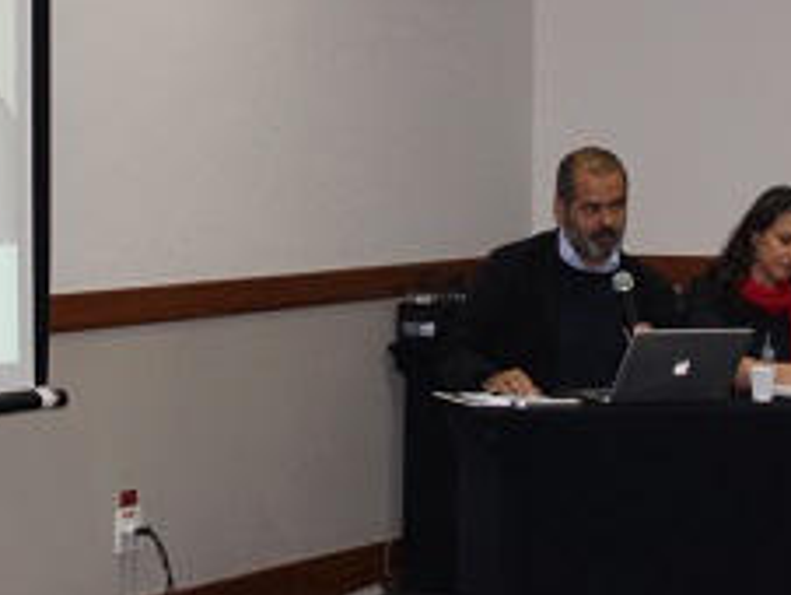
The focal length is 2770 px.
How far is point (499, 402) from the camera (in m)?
6.219
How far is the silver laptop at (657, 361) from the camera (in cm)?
621.5
